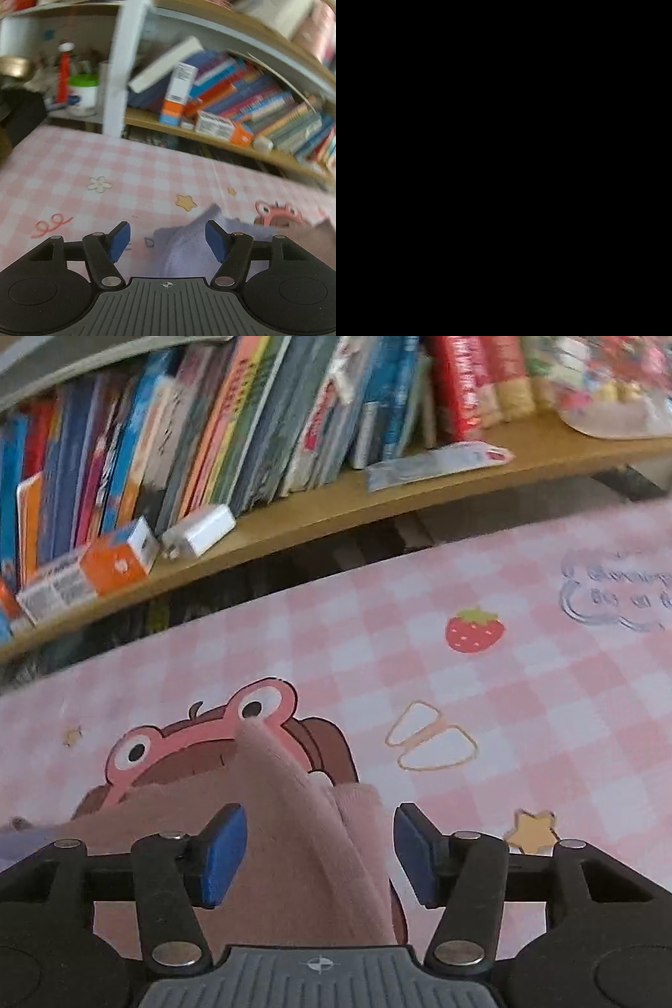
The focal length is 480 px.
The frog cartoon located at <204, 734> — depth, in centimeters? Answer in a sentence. The image puts the frog cartoon located at <204, 734> at a depth of 29.1 centimeters.
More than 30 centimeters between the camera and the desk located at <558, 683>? No.
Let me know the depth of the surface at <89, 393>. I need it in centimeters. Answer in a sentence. In camera coordinates, the surface at <89, 393> has a depth of 33.0 centimeters.
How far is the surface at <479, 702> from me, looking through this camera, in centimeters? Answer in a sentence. The image puts the surface at <479, 702> at a depth of 24.8 centimeters.
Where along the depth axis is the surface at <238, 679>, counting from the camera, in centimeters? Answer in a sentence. The depth at the surface at <238, 679> is 32.0 centimeters.
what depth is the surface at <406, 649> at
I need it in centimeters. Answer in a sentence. From the lens, the surface at <406, 649> is about 29.2 centimeters away.
